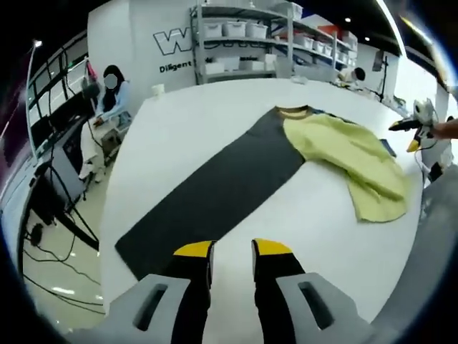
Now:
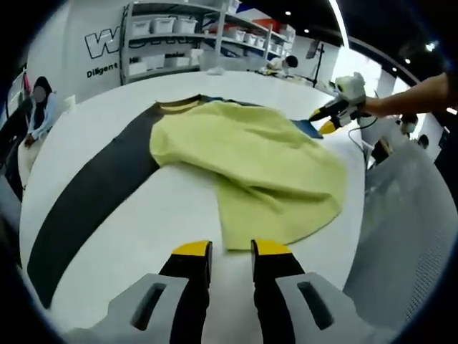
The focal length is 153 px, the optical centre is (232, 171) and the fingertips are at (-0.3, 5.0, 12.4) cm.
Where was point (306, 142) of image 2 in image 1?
[388, 159]
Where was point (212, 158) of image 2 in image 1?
[344, 160]
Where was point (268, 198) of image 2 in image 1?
[373, 192]
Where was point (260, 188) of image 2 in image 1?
[369, 184]
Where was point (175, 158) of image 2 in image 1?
[319, 156]
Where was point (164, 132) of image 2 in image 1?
[302, 134]
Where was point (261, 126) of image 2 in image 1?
[359, 140]
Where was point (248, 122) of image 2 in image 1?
[350, 135]
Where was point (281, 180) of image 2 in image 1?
[379, 182]
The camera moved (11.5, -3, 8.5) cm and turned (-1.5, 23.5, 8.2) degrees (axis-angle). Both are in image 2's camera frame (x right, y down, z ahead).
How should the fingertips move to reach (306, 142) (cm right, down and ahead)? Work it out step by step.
In image 1: (388, 159)
Lens distortion: too large to triangulate
Depth ~ 28.0 cm
Right of the camera ~ 15.2 cm
Down from the camera ~ -5.8 cm
Offset = (right, down, depth) - fingertips = (15.2, -5.8, 28.0) - (-0.3, 5.0, 12.4) = (15.5, -10.8, 15.6) cm
Between the fingers? no
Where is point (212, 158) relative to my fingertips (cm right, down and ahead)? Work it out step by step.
In image 1: (344, 160)
Lens distortion: too large to triangulate
Depth ~ 18.2 cm
Right of the camera = (x - centre x) * depth / focal length = (212 - 232) * 18.2 / 153 = -2.4 cm
Down from the camera = (y - centre y) * depth / focal length = (158 - 171) * 18.2 / 153 = -1.5 cm
Offset = (right, down, depth) - fingertips = (-2.4, -1.5, 18.2) - (-0.3, 5.0, 12.4) = (-2.1, -6.5, 5.8) cm
Between the fingers? no
